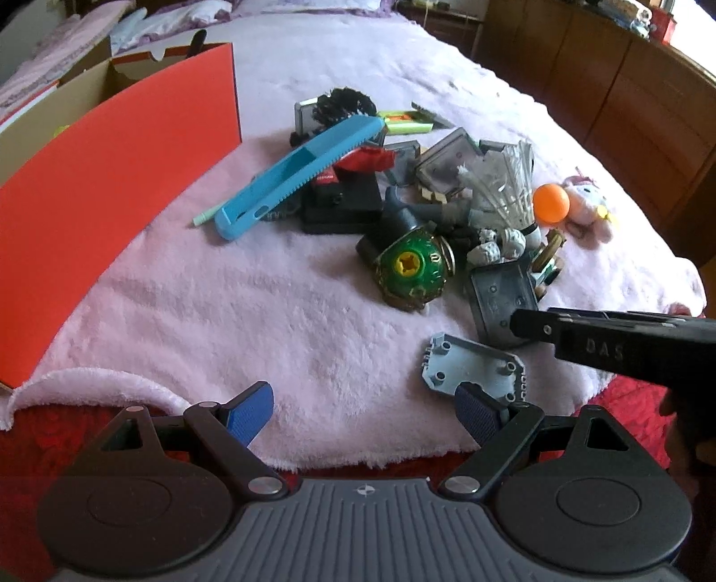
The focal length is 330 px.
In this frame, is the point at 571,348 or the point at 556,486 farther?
the point at 571,348

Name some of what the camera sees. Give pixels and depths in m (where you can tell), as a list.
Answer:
- red box lid (102, 178): 0.174 m
- open cardboard box (66, 100)
- pale grey plate (469, 365): 0.207 m
- light blue toothed sheath (294, 175): 0.230 m
- pink fleece blanket (223, 305): 0.211 m

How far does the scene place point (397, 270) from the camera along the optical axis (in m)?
0.216

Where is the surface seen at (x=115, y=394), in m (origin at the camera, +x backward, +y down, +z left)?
(-0.151, 0.050, 0.148)

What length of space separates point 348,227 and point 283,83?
1.246 feet

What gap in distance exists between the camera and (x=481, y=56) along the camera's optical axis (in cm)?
151.5

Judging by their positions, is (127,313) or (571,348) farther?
(127,313)

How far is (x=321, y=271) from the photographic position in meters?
0.235

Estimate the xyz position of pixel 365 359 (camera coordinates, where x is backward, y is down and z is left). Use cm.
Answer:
(-20.2, 3.1, 0.1)

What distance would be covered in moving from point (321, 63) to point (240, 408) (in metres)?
0.668

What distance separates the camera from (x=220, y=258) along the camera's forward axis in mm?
232

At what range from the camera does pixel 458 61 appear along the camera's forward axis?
0.671 metres

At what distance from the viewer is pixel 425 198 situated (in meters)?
0.284

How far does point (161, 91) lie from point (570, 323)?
326mm

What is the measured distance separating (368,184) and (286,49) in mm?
631

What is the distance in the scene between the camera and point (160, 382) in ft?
0.571

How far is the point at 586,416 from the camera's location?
3.21 inches

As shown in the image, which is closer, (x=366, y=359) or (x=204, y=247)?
(x=366, y=359)
